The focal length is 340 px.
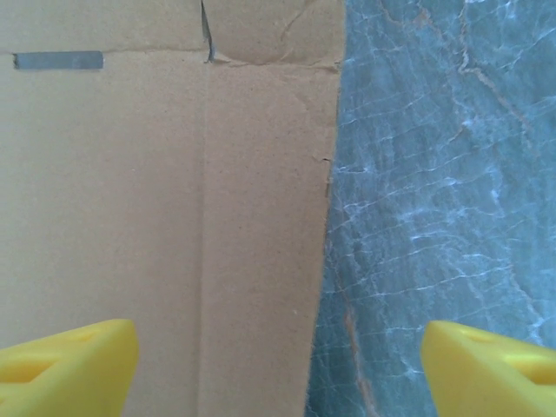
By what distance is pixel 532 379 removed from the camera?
71 mm

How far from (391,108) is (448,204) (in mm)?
68

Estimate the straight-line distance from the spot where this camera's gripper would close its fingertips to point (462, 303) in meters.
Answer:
0.12

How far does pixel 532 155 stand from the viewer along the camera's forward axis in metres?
0.17

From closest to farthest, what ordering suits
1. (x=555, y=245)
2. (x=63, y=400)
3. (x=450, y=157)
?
1. (x=63, y=400)
2. (x=555, y=245)
3. (x=450, y=157)

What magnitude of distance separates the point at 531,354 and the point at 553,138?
149 millimetres

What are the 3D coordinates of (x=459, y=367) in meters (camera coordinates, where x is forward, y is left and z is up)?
(0.076, -0.041, -0.035)

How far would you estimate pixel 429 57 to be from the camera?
8.14 inches

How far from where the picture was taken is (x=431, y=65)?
0.672ft

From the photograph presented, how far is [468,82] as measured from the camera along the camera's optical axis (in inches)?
7.65

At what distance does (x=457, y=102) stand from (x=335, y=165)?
0.252 feet

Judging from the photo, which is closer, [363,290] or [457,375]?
[457,375]

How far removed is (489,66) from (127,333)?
0.22m

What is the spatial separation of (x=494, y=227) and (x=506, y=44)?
10.6 cm

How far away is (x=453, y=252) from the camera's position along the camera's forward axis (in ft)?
0.57

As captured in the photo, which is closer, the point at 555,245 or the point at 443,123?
the point at 555,245

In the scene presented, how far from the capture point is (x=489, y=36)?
0.20m

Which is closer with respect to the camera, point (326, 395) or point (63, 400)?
point (63, 400)

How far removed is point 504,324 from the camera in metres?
0.16

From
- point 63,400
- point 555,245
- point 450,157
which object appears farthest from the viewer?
point 450,157

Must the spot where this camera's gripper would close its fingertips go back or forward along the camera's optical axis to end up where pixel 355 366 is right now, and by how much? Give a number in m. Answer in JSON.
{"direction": "forward", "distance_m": 0.084}

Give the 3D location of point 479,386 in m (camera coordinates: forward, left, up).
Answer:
(0.069, -0.042, -0.036)

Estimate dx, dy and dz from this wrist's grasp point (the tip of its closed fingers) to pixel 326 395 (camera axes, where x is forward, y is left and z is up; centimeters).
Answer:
(8.6, -2.7, -6.4)

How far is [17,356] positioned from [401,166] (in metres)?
0.19

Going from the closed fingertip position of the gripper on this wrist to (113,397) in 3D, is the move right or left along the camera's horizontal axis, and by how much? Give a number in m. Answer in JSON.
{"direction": "left", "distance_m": 0.040}

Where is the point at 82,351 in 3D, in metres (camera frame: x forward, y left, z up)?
(0.072, 0.041, -0.030)

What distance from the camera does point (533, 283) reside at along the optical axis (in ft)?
0.52
